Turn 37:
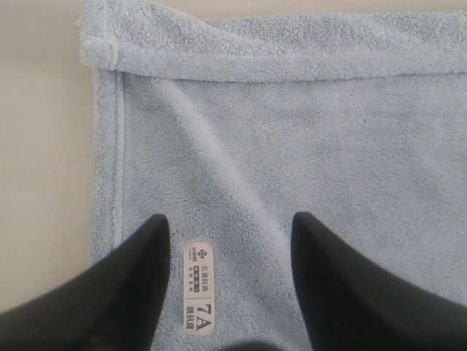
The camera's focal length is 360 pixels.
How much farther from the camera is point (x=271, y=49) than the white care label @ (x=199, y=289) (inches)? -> 1.9 inches
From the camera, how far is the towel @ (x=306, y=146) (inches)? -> 10.6 inches
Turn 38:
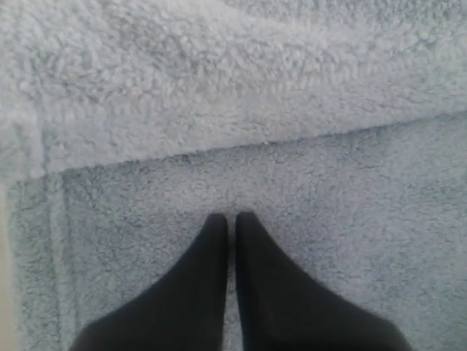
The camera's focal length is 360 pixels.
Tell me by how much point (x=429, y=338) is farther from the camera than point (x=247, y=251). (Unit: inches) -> 1.3 inches
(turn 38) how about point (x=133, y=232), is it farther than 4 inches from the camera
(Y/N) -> Y
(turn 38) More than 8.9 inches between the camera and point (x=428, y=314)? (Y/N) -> N
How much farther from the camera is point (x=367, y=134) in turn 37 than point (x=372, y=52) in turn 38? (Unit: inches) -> 6.2 inches
